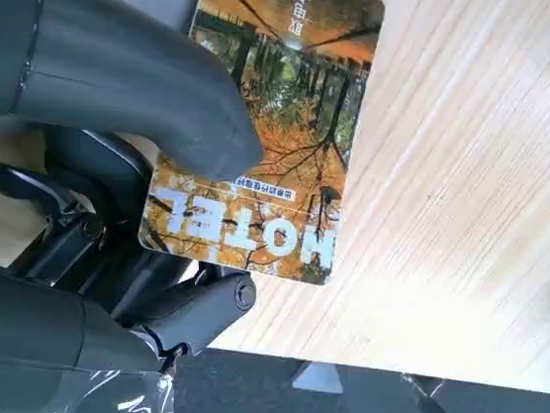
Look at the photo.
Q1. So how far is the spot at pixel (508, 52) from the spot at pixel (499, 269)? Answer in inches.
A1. 5.8 inches

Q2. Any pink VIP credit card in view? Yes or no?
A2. No

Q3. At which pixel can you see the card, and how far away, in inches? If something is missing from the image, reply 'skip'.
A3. (275, 147), 5.0 inches

